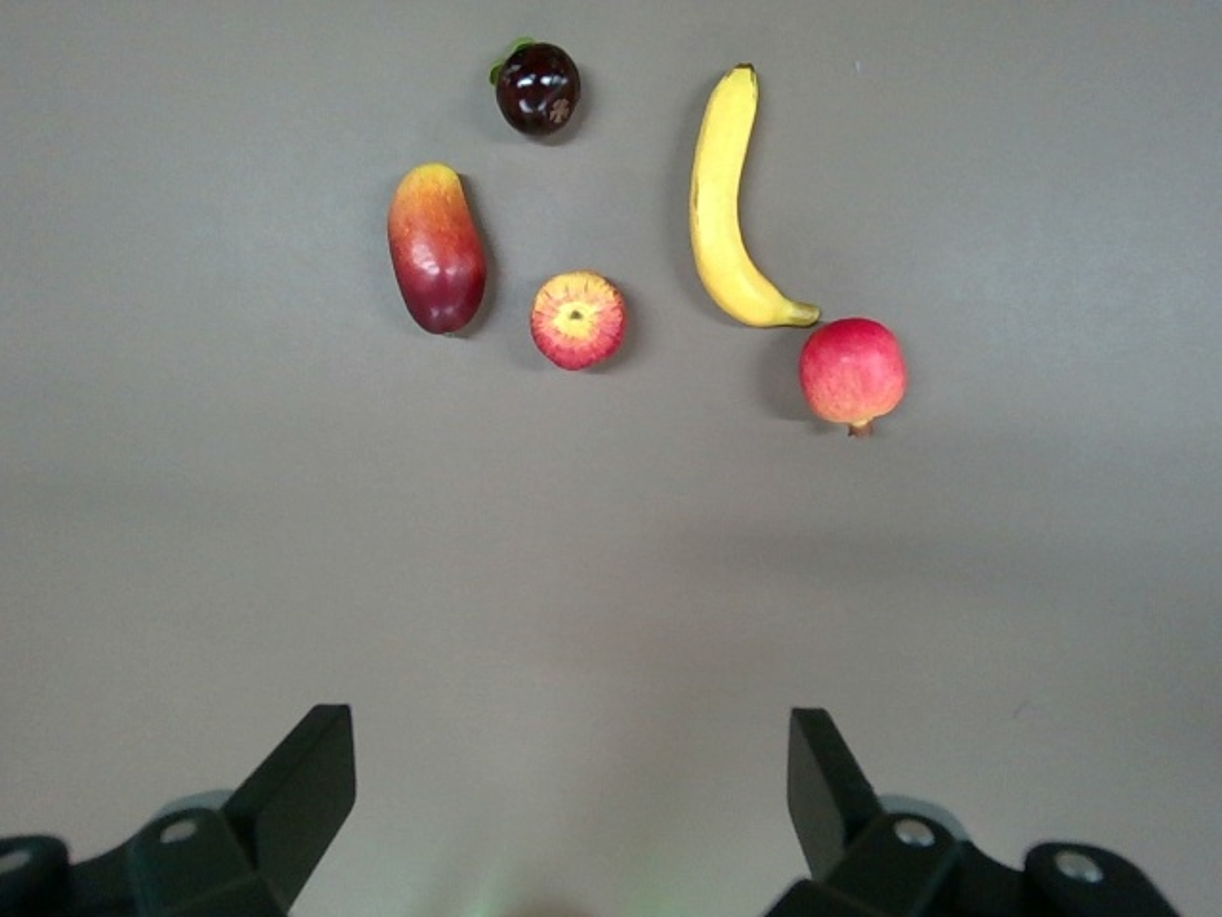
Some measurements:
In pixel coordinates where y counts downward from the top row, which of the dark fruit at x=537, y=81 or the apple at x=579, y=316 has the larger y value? the apple
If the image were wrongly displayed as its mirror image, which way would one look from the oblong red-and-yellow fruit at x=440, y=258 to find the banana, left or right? left
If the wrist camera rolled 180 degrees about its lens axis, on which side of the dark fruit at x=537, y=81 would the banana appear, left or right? left
